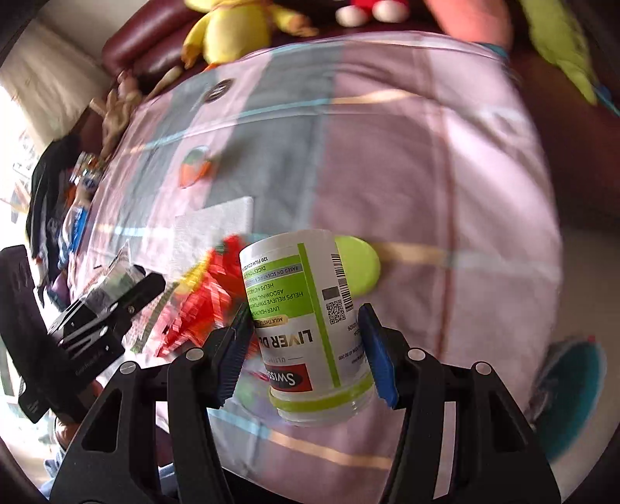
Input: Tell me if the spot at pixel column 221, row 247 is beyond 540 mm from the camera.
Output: Nope.
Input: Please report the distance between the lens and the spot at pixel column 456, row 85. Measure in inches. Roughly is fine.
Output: 9 in.
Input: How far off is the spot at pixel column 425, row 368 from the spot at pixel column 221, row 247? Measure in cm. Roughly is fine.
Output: 24 cm.
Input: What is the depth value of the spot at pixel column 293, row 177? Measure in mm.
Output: 265 mm.
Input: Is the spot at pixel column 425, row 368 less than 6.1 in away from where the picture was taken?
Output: Yep.
